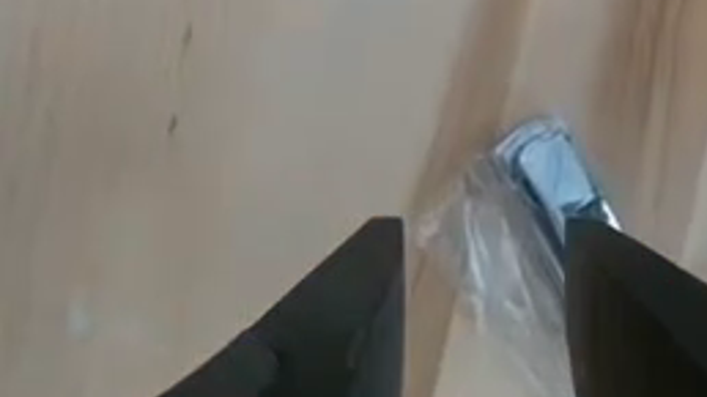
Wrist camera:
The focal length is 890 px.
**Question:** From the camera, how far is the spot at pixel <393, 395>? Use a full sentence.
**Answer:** The distance from the camera to the spot at pixel <393, 395> comes out to 8.9 centimeters.

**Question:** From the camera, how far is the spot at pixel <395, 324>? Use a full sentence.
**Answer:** The distance from the camera to the spot at pixel <395, 324> comes out to 8.6 centimeters.

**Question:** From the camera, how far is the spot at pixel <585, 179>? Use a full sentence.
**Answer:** The distance from the camera to the spot at pixel <585, 179> comes out to 15.2 centimeters.

